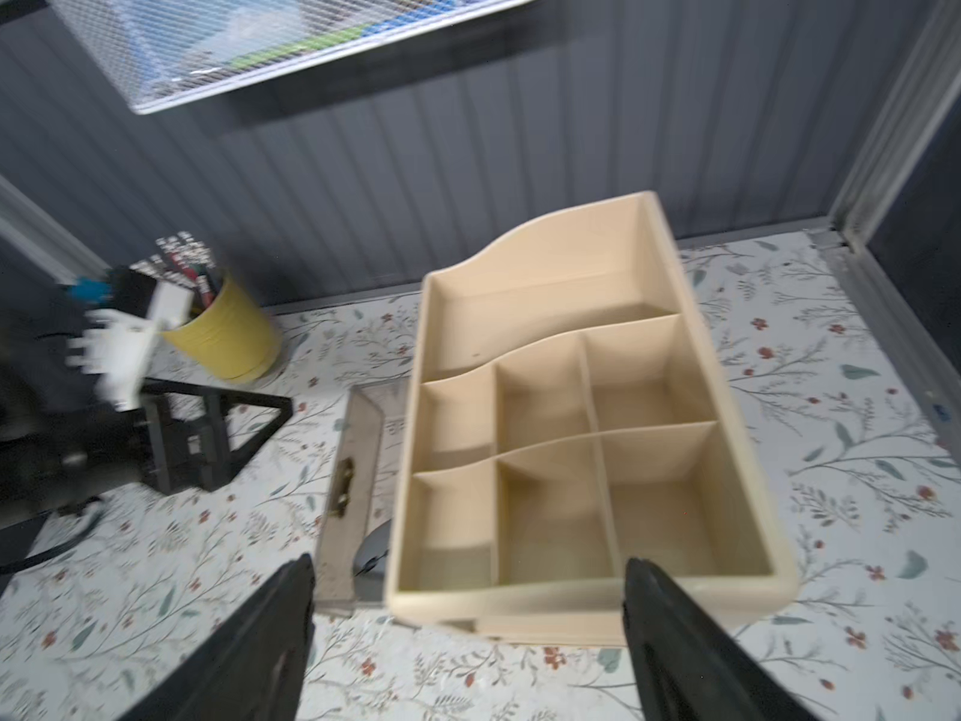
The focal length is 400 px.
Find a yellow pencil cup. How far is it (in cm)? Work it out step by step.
Position in the image: (232, 339)
Endpoints: (202, 312), (261, 375)
Span in the image = sqrt((261 - 202)^2 + (375 - 312)^2) = 86 px
Physical span ≈ 12.1 cm
Depth = focal length * physical span / span in the image = 400 * 12.1 / 86 = 56.3 cm
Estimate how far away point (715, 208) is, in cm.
57.6
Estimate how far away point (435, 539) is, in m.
0.212
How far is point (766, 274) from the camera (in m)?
0.526
